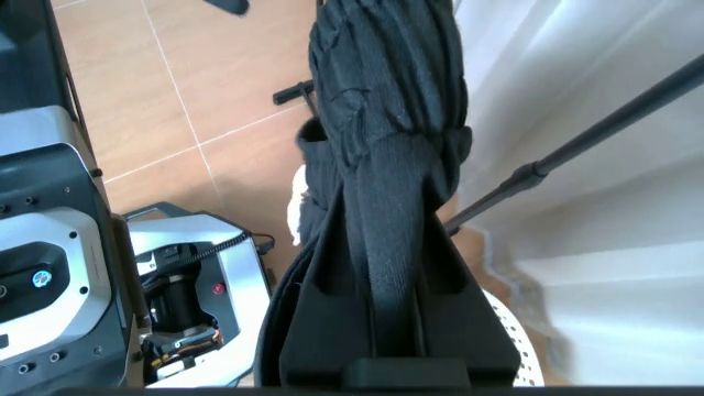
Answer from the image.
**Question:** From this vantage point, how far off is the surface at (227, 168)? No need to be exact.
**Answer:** 135cm

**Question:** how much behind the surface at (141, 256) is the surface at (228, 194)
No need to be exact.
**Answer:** 32cm

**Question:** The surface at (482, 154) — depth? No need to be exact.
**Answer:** 115cm

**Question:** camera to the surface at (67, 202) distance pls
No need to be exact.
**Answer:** 40cm

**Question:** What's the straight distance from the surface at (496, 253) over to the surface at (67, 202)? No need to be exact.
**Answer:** 125cm

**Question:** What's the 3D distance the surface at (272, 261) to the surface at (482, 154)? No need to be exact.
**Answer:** 82cm

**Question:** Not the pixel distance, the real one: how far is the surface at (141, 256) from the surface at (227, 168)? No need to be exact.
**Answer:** 47cm

